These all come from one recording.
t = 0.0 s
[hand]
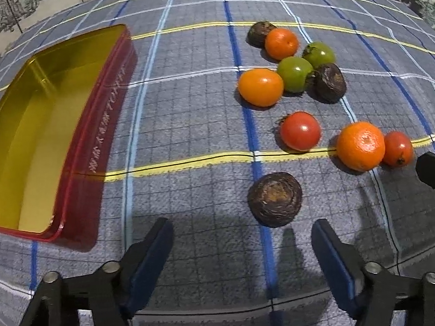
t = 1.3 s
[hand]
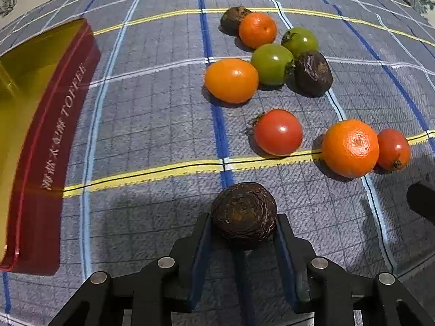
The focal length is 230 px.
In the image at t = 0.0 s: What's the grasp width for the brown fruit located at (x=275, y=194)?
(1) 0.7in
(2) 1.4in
2
